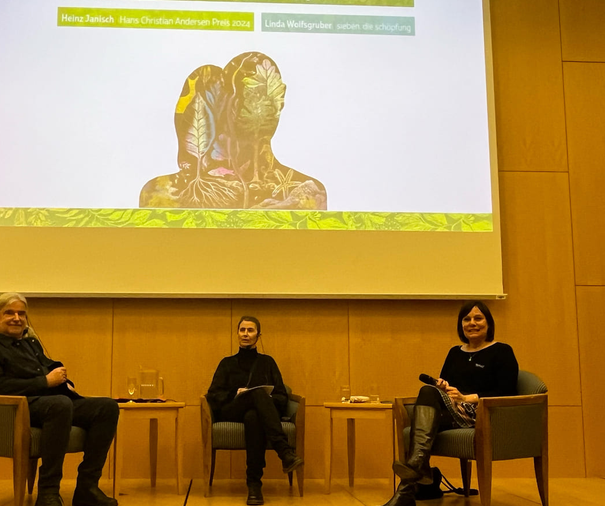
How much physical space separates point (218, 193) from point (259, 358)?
3.62 ft

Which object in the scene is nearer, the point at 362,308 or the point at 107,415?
the point at 107,415

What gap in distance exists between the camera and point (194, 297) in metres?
4.66

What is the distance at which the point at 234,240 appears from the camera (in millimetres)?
4720

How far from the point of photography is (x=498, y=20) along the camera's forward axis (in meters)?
5.17

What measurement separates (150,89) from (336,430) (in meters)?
2.52

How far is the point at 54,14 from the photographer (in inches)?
186

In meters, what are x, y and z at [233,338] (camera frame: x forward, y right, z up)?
(4.75, -0.45, -0.55)

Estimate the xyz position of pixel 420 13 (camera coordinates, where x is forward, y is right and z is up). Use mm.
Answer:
(5005, 801, 1629)

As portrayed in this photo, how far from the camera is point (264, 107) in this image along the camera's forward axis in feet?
15.8

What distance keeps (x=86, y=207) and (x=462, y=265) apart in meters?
2.46

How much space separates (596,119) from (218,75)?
104 inches

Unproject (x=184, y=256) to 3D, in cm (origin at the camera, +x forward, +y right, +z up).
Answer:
(467, -75, -2)

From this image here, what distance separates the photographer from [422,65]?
4948 millimetres

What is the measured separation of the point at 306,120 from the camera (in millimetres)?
4829

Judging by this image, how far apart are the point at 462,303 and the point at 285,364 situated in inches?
49.1

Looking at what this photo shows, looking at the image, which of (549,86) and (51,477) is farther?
(549,86)

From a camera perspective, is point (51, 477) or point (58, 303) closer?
point (51, 477)

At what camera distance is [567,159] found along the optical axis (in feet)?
16.8

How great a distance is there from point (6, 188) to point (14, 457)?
6.21 feet

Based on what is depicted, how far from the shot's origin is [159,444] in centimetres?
467
